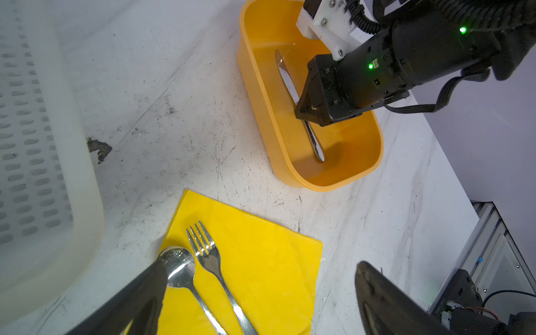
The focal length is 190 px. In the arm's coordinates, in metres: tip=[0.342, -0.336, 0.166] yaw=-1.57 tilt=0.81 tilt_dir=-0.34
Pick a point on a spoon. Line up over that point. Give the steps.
Spoon: pixel (176, 256)
Where the gripper would land: (221, 246)
Offset right in the picture ≈ -0.047 m
Offset up in the picture ≈ -0.006 m
Picture right, in the arm's axes = (cos(yaw), sin(yaw)) = (cos(-1.57), sin(-1.57)) = (0.001, -1.000)
Picture up, in the arm's axes = (-sin(yaw), cos(yaw)) = (1.000, 0.001)
Move = offset right × picture right + offset up × picture up = -0.047 × (0.001, -1.000) + (-0.006) × (1.000, 0.001) = (-0.006, 0.047) m
Target = tip + move = (0.342, -0.336) + (-0.006, 0.047) = (0.336, -0.289) m
Length of the move = √((-0.006)² + 0.047²) = 0.047 m
Lined up already (within 0.02 m)? 0.047 ≥ 0.02, so no
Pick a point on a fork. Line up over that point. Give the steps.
Fork: pixel (207, 254)
Where the gripper would land: (221, 246)
Offset right in the picture ≈ -0.015 m
Offset up in the picture ≈ -0.007 m
Picture right, in the arm's axes = (cos(yaw), sin(yaw)) = (cos(-1.57), sin(-1.57)) = (0.001, -1.000)
Picture up, in the arm's axes = (-sin(yaw), cos(yaw)) = (1.000, 0.001)
Move = offset right × picture right + offset up × picture up = -0.015 × (0.001, -1.000) + (-0.007) × (1.000, 0.001) = (-0.007, 0.015) m
Target = tip + move = (0.342, -0.336) + (-0.007, 0.015) = (0.335, -0.321) m
Length of the move = √((-0.007)² + 0.015²) = 0.017 m
Lined up already (within 0.02 m)? 0.017 < 0.02, so yes
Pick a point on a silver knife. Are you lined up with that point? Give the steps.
Silver knife: pixel (283, 71)
Where the gripper would land: (221, 246)
Offset right in the picture ≈ 0.083 m
Offset up in the picture ≈ 0.243 m
Picture right, in the arm's axes = (cos(yaw), sin(yaw)) = (cos(-1.57), sin(-1.57)) = (0.001, -1.000)
Picture up, in the arm's axes = (-sin(yaw), cos(yaw)) = (1.000, 0.001)
Move = offset right × picture right + offset up × picture up = 0.083 × (0.001, -1.000) + 0.243 × (1.000, 0.001) = (0.243, -0.083) m
Target = tip + move = (0.342, -0.336) + (0.243, -0.083) = (0.585, -0.419) m
Length of the move = √(0.243² + (-0.083)²) = 0.257 m
Lined up (within 0.02 m)? 0.257 ≥ 0.02, so no
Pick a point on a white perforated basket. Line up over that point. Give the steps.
White perforated basket: pixel (51, 205)
Where the gripper would land: (221, 246)
Offset right in the picture ≈ -0.159 m
Offset up in the picture ≈ 0.039 m
Picture right, in the arm's axes = (cos(yaw), sin(yaw)) = (cos(-1.57), sin(-1.57)) = (0.001, -1.000)
Picture up, in the arm's axes = (-sin(yaw), cos(yaw)) = (1.000, 0.001)
Move = offset right × picture right + offset up × picture up = -0.159 × (0.001, -1.000) + 0.039 × (1.000, 0.001) = (0.039, 0.159) m
Target = tip + move = (0.342, -0.336) + (0.039, 0.159) = (0.381, -0.177) m
Length of the move = √(0.039² + 0.159²) = 0.164 m
Lined up already (within 0.02 m)? 0.164 ≥ 0.02, so no
